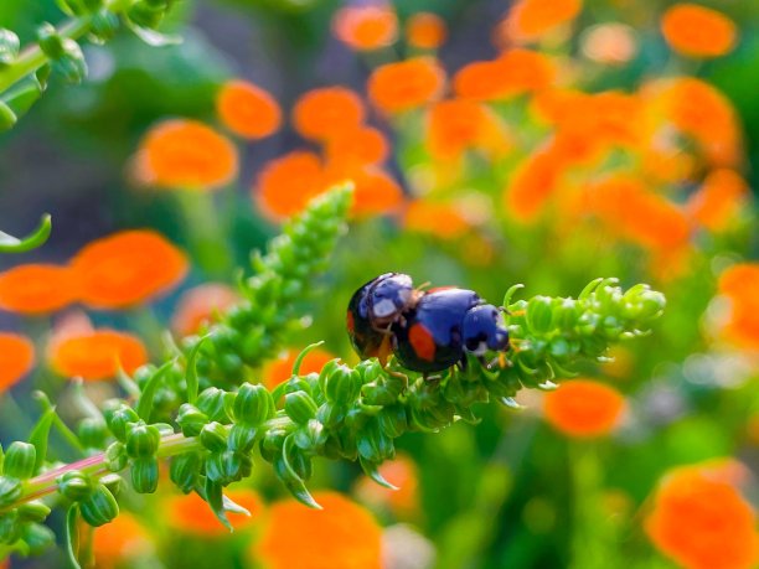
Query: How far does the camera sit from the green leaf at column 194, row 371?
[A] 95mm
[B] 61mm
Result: [A]
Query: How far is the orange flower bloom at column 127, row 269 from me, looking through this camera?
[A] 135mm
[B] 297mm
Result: [B]
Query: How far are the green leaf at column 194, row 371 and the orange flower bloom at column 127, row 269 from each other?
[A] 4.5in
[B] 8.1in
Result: [B]
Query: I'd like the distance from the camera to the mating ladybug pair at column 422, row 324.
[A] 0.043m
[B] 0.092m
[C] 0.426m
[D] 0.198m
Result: [B]
